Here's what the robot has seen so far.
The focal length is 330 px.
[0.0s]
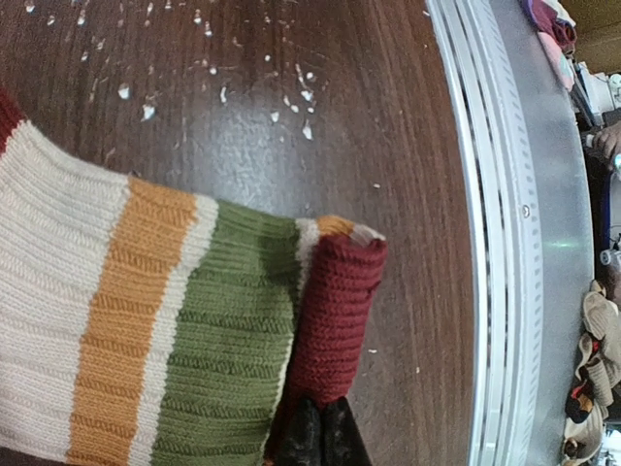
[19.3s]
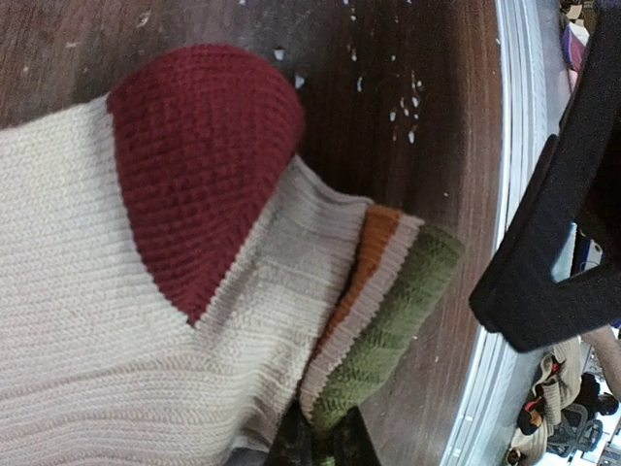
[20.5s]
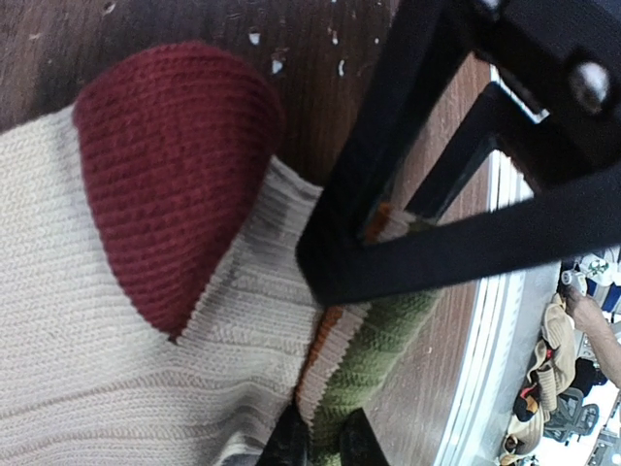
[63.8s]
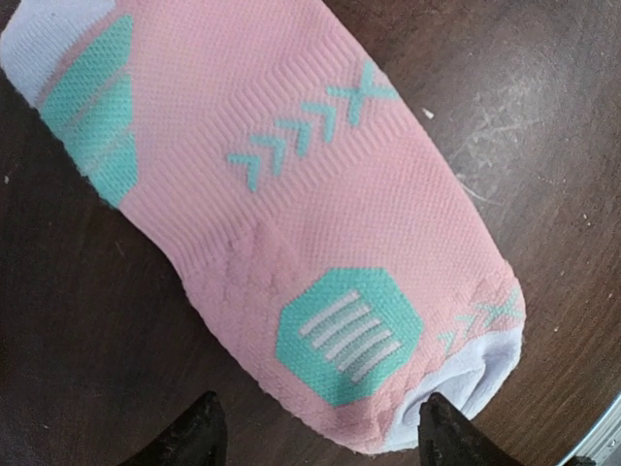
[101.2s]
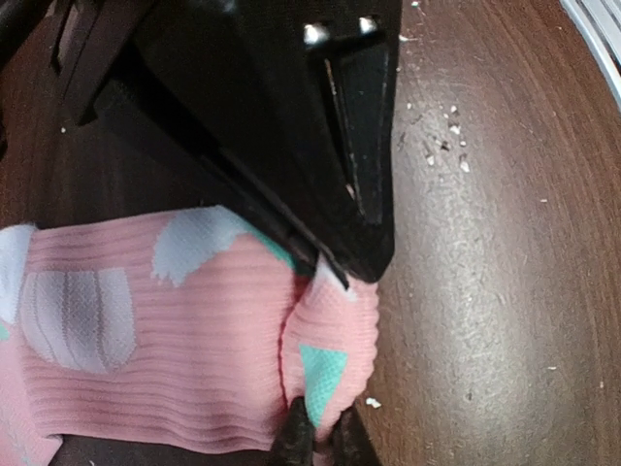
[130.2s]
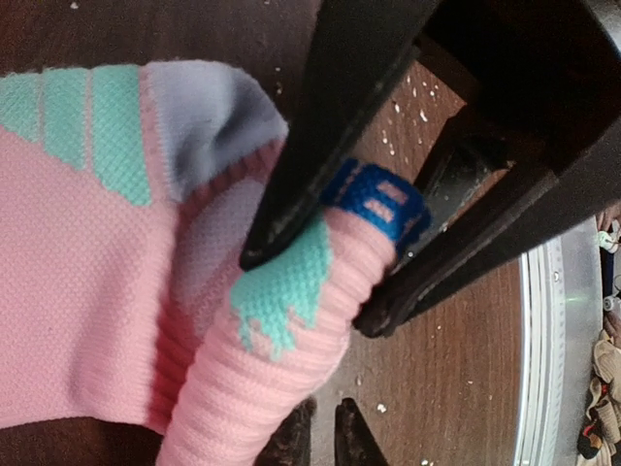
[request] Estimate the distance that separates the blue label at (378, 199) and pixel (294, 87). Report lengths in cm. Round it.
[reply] They're about 7 centimeters apart.
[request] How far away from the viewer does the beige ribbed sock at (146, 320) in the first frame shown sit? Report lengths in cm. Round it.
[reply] Roughly 7 centimeters from the viewpoint.
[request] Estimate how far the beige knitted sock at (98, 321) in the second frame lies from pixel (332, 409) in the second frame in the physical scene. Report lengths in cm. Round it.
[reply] Roughly 6 centimeters in a straight line.
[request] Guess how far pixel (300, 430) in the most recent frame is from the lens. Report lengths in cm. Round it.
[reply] 7 centimeters or so.
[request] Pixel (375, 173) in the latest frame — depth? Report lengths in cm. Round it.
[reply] That's 6 centimeters.
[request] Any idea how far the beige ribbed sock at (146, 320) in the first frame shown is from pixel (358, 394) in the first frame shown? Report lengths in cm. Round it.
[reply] I'd say 8 centimeters.
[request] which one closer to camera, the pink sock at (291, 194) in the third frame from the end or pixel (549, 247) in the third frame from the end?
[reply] The pink sock at (291, 194) in the third frame from the end is closer to the camera.
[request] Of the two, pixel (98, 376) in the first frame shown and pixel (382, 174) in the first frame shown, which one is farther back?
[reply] Pixel (382, 174) in the first frame shown is the more distant one.
